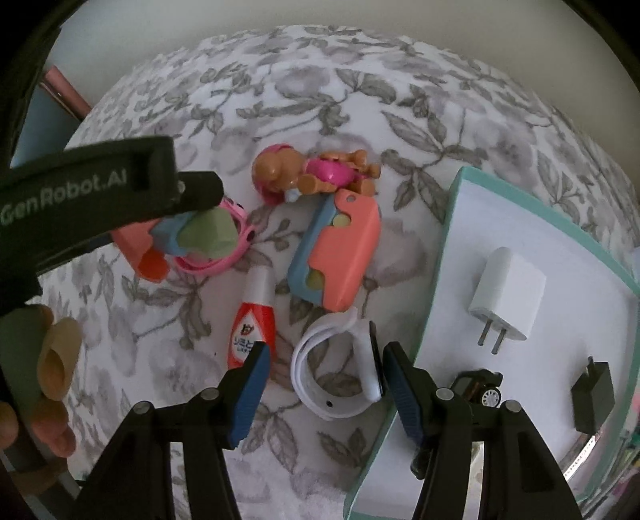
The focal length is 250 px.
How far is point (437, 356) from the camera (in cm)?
13.3
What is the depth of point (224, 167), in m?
0.18
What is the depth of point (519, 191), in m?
0.12
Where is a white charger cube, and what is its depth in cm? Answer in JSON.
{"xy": [510, 291], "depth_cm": 10.8}
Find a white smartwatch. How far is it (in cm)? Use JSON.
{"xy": [330, 407], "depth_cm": 13.2}
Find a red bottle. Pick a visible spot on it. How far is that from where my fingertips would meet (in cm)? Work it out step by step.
Where the fingertips would meet: pixel (326, 350), depth ≈ 12.9 cm
Red bottle: pixel (254, 324), depth ≈ 13.2 cm
Ahead = object depth - fingertip depth = 13.2 - 12.9 = 0.3 cm
Right of the fingertips ≈ -4.0 cm
Down from the fingertips ≈ -1.3 cm
Distance = √(ahead² + right² + down²) = √(0.3² + (-4.0)² + (-1.3)²) = 4.2 cm
